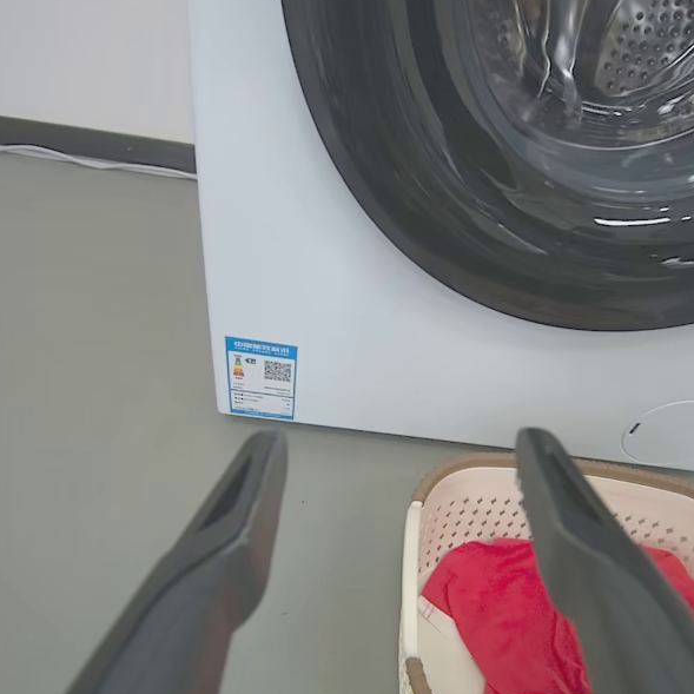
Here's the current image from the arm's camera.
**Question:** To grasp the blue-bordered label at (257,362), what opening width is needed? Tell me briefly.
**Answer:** I'd estimate 8.1 centimeters.

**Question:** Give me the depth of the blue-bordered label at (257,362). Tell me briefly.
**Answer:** Around 66.3 centimeters.

